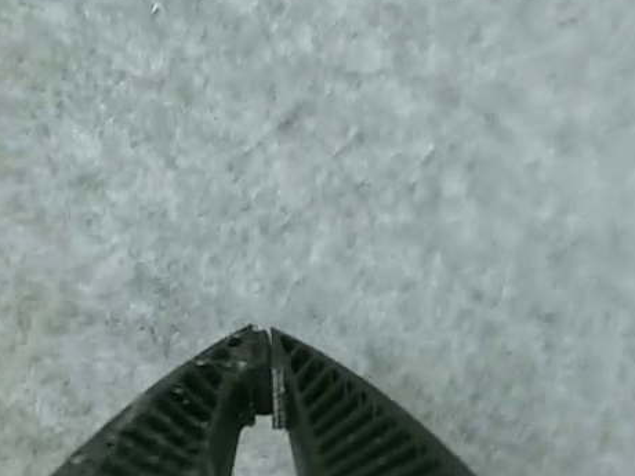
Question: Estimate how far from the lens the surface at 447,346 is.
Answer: About 21.2 centimetres.

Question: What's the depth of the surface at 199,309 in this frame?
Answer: About 19.3 centimetres.

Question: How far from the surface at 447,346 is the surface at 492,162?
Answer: About 7.5 centimetres.

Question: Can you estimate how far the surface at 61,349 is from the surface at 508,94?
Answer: About 18.8 centimetres.

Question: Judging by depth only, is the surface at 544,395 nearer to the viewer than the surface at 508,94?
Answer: Yes.

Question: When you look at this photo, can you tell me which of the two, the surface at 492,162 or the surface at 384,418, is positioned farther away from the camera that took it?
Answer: The surface at 492,162.

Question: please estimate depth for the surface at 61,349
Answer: About 18.0 centimetres.

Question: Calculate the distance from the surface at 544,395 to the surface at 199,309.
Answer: About 12.2 centimetres.

